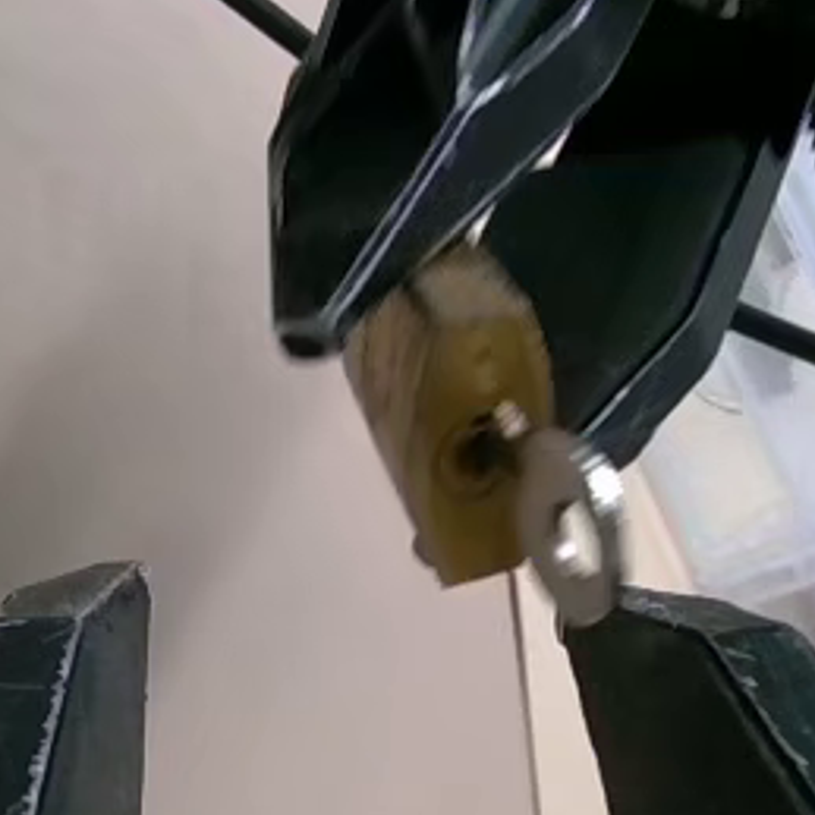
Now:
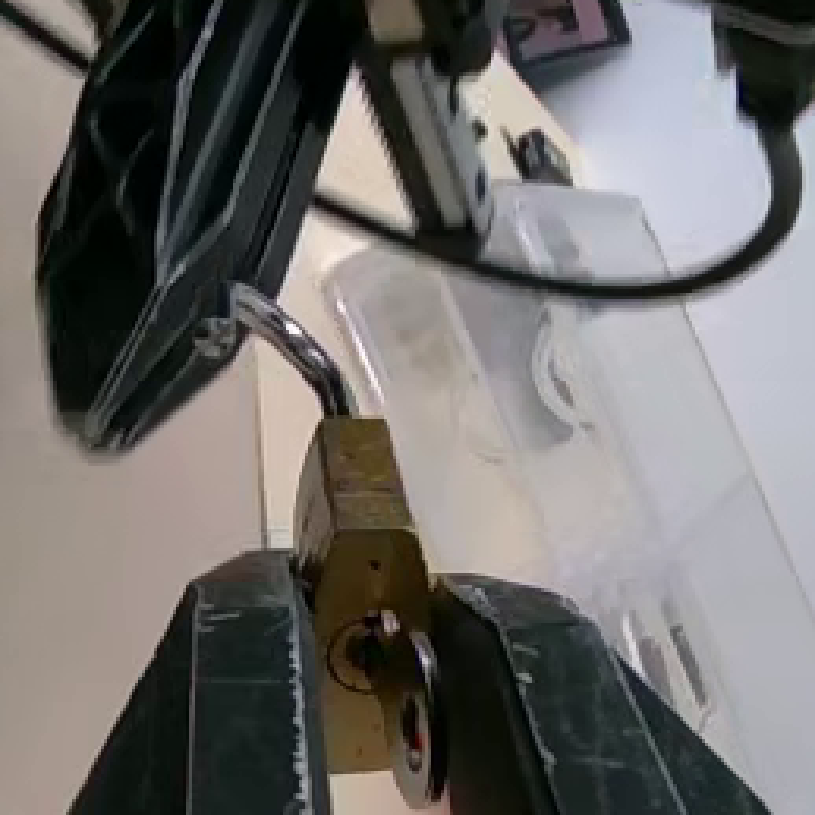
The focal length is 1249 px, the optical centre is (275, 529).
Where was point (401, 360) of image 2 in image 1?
hidden
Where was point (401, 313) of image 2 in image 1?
hidden
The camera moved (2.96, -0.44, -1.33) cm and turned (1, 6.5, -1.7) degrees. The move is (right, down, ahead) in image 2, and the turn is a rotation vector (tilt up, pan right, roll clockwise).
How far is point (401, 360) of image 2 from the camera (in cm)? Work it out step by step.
In image 1: hidden, so can't triangulate
Depth by eye ≈ 47.7 cm
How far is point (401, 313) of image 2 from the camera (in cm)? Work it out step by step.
In image 1: hidden, so can't triangulate
Depth by eye ≈ 47.6 cm
